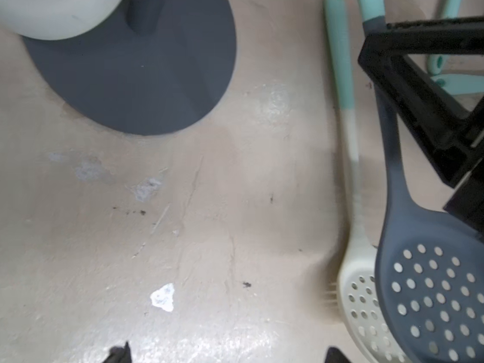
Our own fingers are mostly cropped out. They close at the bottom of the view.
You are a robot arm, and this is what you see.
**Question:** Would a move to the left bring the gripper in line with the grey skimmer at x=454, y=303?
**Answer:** No

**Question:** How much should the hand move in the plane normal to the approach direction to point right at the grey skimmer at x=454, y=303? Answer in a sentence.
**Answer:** Shift 5.2 in right and 1.5 in down.

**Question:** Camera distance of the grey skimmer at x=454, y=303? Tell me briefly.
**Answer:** Estimated at 6.6 in.

